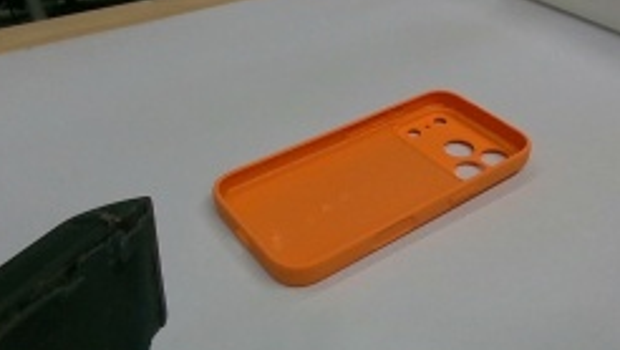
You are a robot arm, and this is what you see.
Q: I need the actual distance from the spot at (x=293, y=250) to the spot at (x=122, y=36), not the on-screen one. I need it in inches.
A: 10.1 inches
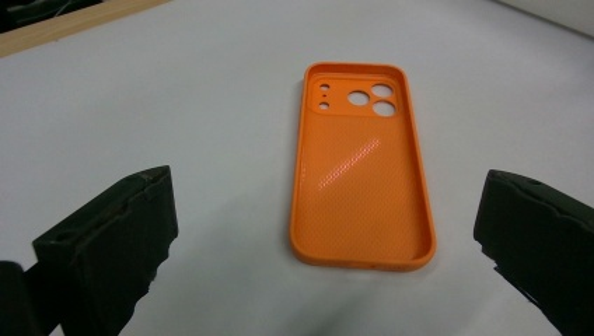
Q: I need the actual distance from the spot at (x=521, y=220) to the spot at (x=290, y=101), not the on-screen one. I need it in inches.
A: 7.3 inches
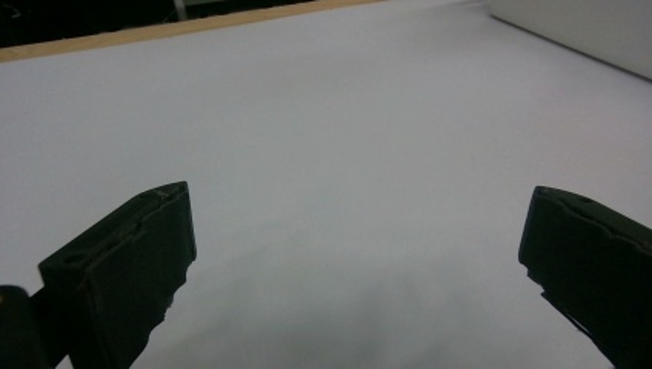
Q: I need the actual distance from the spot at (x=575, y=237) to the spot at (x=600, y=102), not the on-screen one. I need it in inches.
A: 11.5 inches
